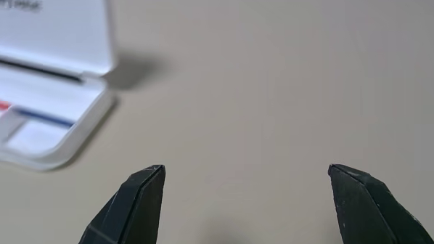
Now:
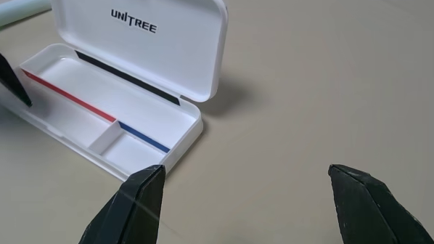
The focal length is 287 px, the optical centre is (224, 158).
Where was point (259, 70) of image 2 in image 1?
[162, 42]
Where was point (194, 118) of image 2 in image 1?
[96, 92]
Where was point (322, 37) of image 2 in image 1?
[220, 7]
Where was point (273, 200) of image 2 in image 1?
[188, 151]
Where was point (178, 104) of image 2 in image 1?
[79, 82]
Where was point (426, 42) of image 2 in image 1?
[313, 0]
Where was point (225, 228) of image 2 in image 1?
hidden
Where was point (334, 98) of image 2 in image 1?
[238, 54]
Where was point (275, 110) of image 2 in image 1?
[181, 73]
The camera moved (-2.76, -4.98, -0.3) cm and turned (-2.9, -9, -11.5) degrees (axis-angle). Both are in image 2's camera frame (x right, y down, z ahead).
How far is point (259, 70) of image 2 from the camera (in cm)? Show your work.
Match in image 1: (162, 42)
Lens distortion: small
Corrected for the turn = (162, 42) rotated by (2.9, 9, 11.5) degrees = (233, 21)
Disparity in y = 21 - 70 = -49 px
Pixels from centre = 21 - 158 = -137 px
Depth = (focal length · move down - pixels from centre · move ahead) / disparity = (287 · (-4.98) - (-137) · (-0.3)) / (-49) = (-1429.26 - 41.1) / (-49) = -1470.36 / (-49) = 30.0 cm
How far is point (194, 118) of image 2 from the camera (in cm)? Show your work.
Match in image 1: (96, 92)
Lens distortion: small
Corrected for the turn = (96, 92) rotated by (2.9, 9, 11.5) degrees = (161, 61)
Disparity in y = 61 - 118 = -57 px
Pixels from centre = 61 - 158 = -97 px
Depth = (focal length · move down - pixels from centre · move ahead) / disparity = (287 · (-4.98) - (-97) · (-0.3)) / (-57) = (-1429.26 - 29.1) / (-57) = -1458.36 / (-57) = 25.6 cm
